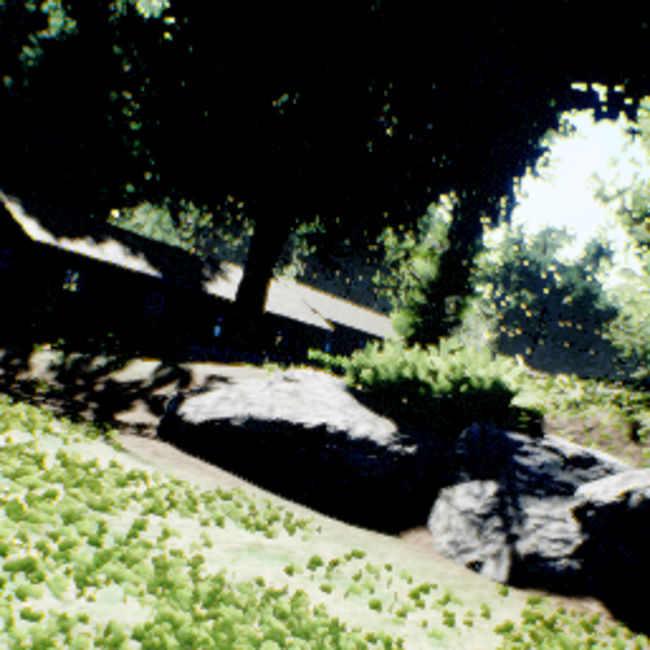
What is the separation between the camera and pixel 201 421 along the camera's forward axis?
1042 centimetres

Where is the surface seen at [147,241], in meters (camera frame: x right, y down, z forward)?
(-10.79, -4.60, 51.38)

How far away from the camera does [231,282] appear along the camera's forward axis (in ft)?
174

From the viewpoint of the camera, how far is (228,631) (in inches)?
177

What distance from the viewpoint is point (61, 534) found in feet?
18.3

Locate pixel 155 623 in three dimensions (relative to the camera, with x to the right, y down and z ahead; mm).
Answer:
(-970, 1707, 4389)

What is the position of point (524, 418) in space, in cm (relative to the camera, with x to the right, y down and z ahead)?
(243, 119, 977)

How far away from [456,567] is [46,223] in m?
40.1

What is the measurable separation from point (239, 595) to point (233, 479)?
13.5ft

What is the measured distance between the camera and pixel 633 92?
83.7 feet

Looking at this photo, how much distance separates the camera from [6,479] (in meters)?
6.67

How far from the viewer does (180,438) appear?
34.9 feet

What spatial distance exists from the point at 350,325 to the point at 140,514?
62188mm

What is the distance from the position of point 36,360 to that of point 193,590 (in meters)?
9.30

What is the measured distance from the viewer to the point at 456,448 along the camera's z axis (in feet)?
31.0

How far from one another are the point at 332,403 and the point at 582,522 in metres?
3.62

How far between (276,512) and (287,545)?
3.80 ft

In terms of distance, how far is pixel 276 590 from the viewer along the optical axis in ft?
18.0
